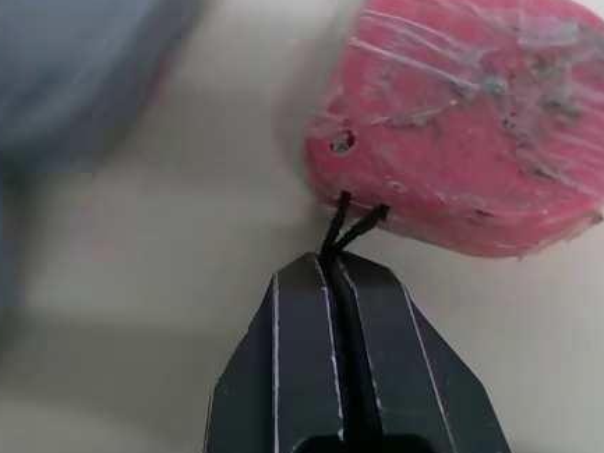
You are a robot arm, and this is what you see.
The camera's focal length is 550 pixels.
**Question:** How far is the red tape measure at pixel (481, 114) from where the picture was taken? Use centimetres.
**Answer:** 10.0 cm

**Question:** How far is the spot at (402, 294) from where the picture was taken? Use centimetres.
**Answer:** 8.3 cm

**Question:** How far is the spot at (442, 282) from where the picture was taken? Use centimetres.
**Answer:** 9.5 cm

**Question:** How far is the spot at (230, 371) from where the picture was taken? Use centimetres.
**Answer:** 6.5 cm

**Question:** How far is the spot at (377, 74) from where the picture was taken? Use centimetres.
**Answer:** 10.3 cm

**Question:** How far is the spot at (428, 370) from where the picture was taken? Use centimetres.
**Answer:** 6.6 cm

